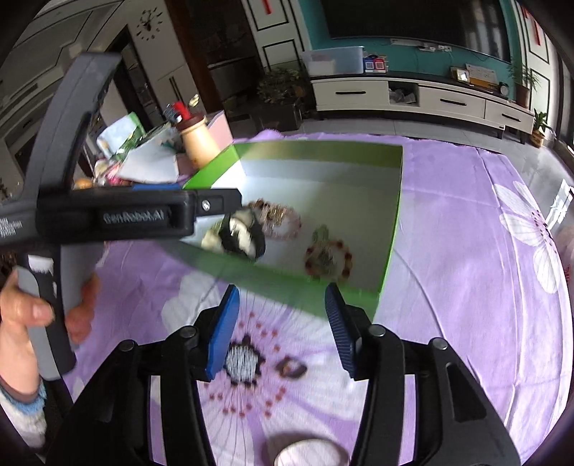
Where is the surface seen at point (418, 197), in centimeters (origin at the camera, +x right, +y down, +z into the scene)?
(18.7, -5.0, 26.2)

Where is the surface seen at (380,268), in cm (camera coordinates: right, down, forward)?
(9.8, 3.6, 20.8)

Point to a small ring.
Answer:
(291, 367)

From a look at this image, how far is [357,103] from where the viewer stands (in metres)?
1.436

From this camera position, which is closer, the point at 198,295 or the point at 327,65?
the point at 198,295

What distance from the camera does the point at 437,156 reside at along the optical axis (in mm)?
318

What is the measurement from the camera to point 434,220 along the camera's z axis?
0.229 m

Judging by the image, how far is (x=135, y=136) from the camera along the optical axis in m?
0.546

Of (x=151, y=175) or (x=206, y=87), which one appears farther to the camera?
(x=206, y=87)

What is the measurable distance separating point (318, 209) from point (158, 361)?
0.851 ft

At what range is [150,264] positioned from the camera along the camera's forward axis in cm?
30.2

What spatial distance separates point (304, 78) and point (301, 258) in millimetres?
1841

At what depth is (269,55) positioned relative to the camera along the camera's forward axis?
5.107 feet

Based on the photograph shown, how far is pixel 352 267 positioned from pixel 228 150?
274 mm

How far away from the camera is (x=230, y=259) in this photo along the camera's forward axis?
0.176 meters

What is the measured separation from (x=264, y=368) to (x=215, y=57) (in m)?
4.148

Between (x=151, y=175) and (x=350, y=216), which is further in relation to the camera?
(x=151, y=175)

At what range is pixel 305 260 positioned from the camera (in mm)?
240
